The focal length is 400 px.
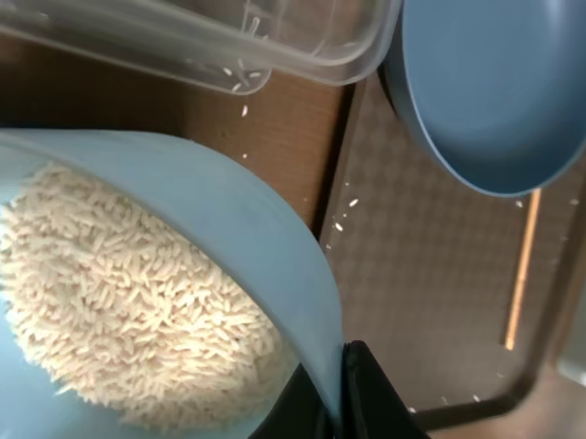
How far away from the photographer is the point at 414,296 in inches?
12.08

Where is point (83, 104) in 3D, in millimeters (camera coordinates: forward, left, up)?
(196, 98, 54)

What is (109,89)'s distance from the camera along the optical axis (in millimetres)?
199

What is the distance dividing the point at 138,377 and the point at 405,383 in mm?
261

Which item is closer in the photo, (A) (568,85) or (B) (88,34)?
(B) (88,34)

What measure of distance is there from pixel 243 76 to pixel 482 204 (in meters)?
0.216

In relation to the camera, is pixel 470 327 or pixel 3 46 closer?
pixel 3 46

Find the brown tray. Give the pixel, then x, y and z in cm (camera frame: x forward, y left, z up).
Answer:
(429, 281), at (30.9, -11.0, -5.0)

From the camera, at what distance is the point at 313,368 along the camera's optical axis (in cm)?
6.6

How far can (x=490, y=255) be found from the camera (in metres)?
0.332

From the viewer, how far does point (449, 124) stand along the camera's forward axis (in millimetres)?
278

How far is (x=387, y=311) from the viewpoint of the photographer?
299 millimetres

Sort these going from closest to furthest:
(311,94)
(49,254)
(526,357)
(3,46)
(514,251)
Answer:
1. (49,254)
2. (3,46)
3. (311,94)
4. (514,251)
5. (526,357)

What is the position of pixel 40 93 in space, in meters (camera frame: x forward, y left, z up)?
(0.189, 0.113, 0.057)

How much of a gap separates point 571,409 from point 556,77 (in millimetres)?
422

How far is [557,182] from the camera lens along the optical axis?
1.137ft

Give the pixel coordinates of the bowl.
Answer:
(247, 232)

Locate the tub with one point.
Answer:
(247, 38)

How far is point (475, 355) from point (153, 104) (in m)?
0.339

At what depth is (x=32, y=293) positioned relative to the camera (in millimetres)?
123
